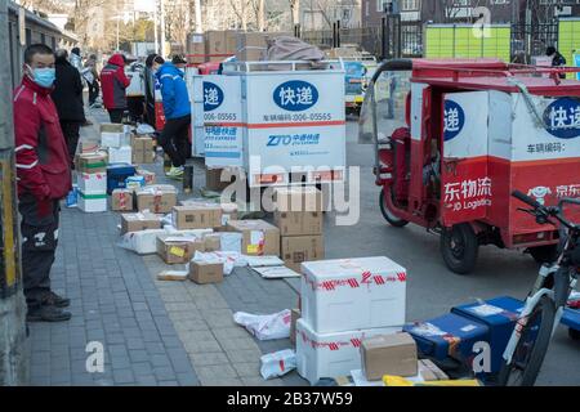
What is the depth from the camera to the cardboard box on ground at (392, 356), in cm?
505.1
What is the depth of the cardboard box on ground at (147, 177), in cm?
1331.2
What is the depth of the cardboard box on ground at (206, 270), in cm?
815.6
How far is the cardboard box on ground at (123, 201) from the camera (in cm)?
1175.8
